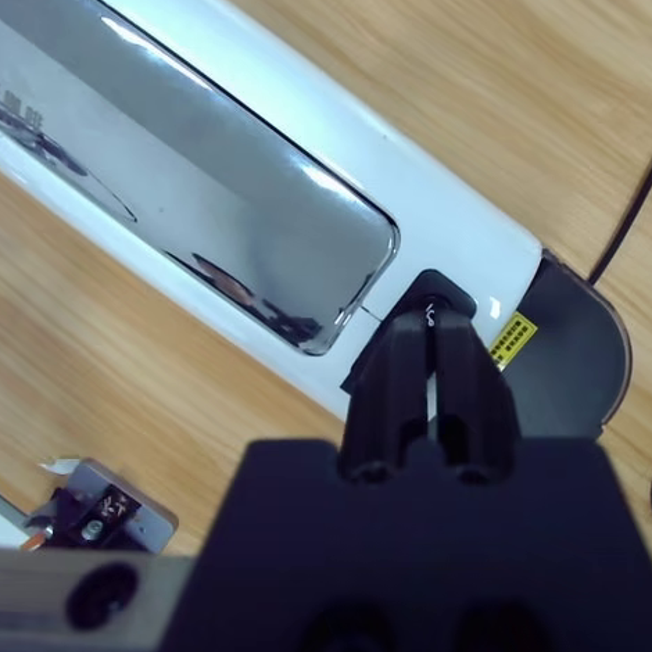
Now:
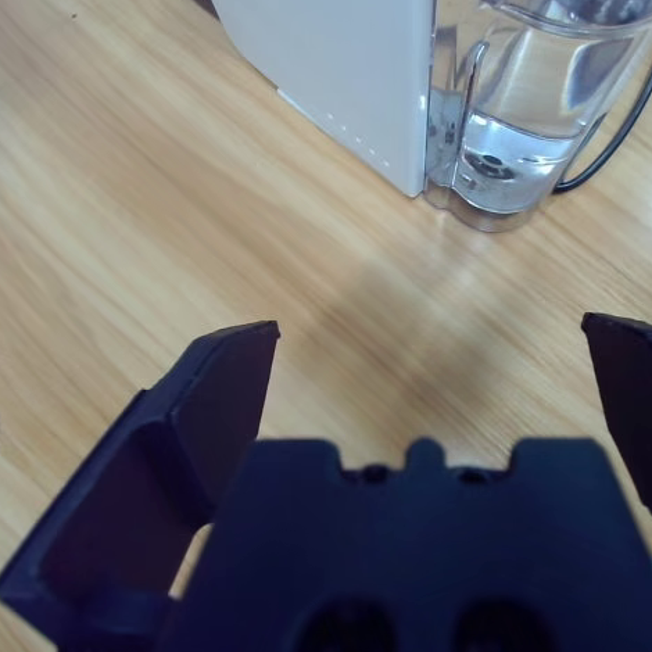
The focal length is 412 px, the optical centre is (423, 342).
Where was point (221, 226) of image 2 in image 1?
[276, 386]
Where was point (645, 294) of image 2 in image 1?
hidden
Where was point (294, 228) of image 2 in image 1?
hidden
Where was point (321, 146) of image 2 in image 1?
hidden
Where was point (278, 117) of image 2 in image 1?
hidden
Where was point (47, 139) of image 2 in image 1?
[128, 323]
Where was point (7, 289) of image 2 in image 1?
[148, 437]
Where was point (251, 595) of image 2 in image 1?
on the gripper
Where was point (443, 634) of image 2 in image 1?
on the gripper
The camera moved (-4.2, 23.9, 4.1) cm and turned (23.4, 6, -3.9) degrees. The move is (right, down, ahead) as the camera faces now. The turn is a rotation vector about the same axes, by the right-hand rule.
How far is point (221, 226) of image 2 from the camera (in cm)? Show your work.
Match in image 1: (276, 386)
Lens distortion: small
Corrected for the turn = (276, 386) rotated by (-23.4, -6, 3.9) degrees = (190, 568)
Parallax in y = 568 − 226 = 342 px
Pixels from centre = 568 − 342 = 226 px
Depth = (focal length × move down − pixels from centre × move ahead) ÷ parallax = (412 × 23.9 − 226 × 4.1) ÷ 342 = (9846.8 − 926.6) ÷ 342 = 8920.2 ÷ 342 = 26.1 cm
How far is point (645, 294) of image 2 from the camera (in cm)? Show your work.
Match in image 1: hidden, so can't triangulate
Depth by eye ≈ 26.4 cm
